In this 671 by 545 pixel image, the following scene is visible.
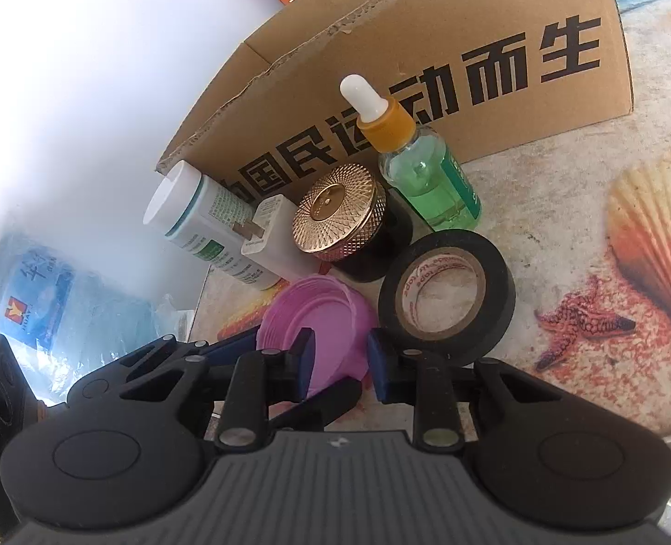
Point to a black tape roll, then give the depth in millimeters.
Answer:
[446, 296], 167 millimeters

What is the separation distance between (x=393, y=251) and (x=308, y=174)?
3.16 inches

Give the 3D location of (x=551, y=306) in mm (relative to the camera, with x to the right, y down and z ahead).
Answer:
(93, 16, 128)

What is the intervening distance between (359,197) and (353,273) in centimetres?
4.6

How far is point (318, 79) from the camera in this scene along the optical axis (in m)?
0.152

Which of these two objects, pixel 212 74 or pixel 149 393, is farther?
pixel 212 74

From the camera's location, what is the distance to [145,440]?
0.170 feet

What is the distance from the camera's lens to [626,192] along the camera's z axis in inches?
4.64

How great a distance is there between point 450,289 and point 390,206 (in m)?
0.054

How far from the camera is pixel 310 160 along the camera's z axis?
0.210 metres

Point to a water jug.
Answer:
[44,306]

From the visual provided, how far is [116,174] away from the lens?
0.729 m

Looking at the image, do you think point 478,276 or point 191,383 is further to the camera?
point 478,276

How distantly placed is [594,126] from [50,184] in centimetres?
94.6

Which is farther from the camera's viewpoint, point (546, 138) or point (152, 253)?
point (152, 253)

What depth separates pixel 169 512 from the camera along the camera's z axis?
3.8cm

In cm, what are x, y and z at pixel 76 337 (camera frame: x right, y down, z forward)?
(-41.2, 10.9, 42.9)

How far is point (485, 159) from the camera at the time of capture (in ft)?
0.603

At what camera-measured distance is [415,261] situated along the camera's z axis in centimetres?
17.0
